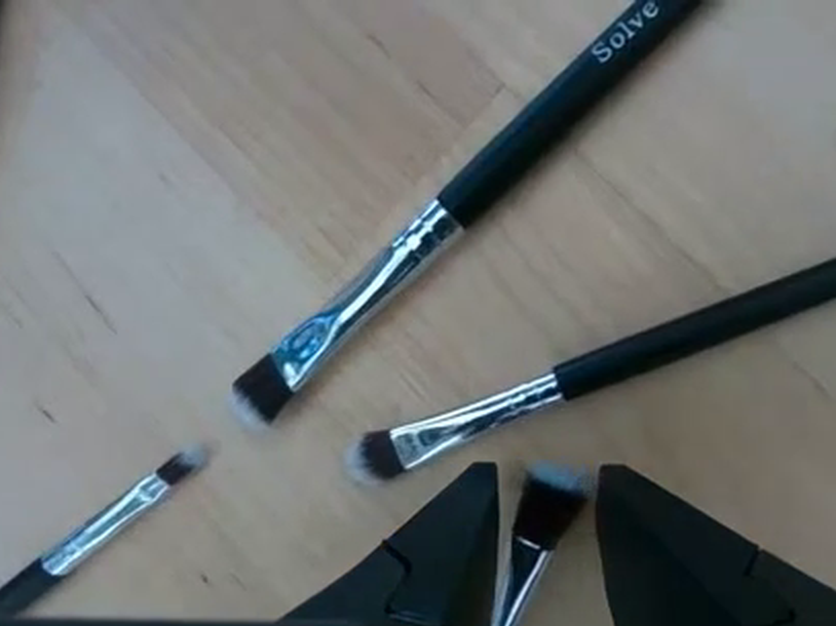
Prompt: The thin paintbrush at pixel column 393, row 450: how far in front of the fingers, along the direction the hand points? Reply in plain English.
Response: Approximately 0.9 cm.

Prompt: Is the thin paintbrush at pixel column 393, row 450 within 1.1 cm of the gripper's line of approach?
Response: No

